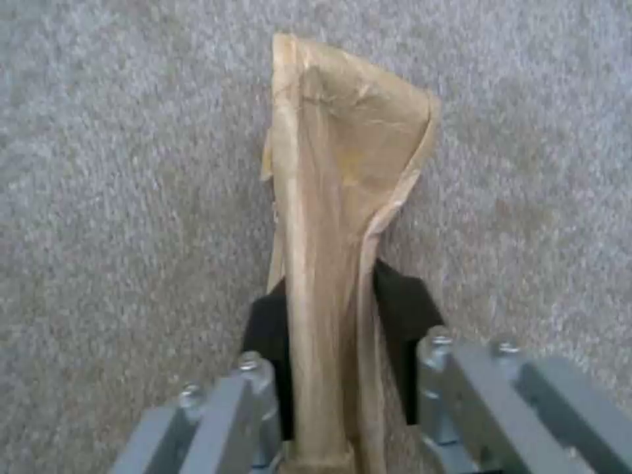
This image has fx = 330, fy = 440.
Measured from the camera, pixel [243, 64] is 15.0cm away.
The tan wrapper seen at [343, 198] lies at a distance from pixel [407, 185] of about 2.8cm.
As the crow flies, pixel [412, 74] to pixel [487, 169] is 5.1cm.
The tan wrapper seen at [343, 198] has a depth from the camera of 12.5cm.
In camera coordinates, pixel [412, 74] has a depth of 16.3cm.
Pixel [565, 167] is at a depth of 16.5cm.
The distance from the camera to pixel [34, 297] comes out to 11.9cm.
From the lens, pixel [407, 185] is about 13.3cm away.
